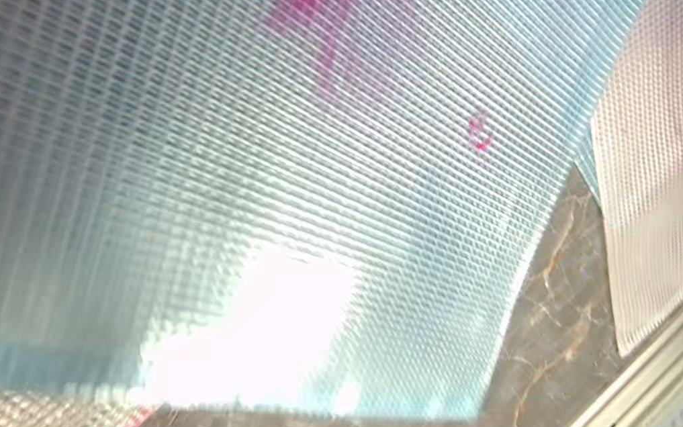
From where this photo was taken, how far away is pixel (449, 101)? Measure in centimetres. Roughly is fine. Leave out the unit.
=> 17
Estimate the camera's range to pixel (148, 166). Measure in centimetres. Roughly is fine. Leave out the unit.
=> 14
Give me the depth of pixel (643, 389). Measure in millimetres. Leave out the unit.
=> 297
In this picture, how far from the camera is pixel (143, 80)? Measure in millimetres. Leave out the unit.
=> 134
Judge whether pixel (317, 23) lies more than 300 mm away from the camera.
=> No
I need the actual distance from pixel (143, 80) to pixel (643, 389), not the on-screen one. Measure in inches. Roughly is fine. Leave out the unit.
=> 14
